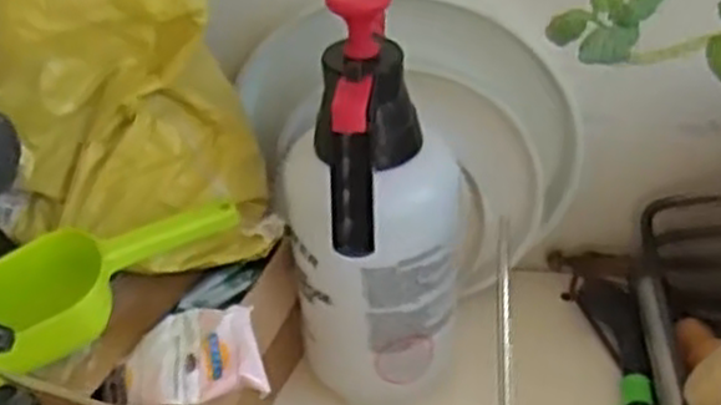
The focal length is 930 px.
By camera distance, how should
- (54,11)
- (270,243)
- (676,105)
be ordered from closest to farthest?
(54,11), (270,243), (676,105)

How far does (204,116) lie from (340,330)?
0.610ft

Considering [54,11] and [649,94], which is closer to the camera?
[54,11]

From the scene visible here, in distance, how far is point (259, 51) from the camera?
756mm

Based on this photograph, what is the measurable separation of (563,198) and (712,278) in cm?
14.6

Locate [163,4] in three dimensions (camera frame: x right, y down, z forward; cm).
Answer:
(-12.7, -12.8, 59.7)

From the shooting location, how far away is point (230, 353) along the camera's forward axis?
23.72 inches

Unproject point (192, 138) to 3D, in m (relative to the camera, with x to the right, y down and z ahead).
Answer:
(-0.121, -0.046, 0.670)

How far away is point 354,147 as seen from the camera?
0.569 m

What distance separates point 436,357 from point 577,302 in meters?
0.166

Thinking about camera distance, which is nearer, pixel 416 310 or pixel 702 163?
pixel 416 310

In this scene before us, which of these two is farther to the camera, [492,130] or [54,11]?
[492,130]

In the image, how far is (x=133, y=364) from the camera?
60.5cm

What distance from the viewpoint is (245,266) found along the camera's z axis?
67.7cm

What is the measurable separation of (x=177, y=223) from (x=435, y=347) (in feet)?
0.712

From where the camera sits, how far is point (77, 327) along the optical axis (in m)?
0.599

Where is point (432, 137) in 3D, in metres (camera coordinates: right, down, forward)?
(0.050, -0.045, 0.647)

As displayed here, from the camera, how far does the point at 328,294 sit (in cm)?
66.6

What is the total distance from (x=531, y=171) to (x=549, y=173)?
0.015 metres

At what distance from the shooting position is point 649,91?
74.7 centimetres

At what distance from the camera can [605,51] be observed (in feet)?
1.615

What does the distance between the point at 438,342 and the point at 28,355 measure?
29.3 cm

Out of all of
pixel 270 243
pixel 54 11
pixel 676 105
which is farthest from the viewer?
pixel 676 105
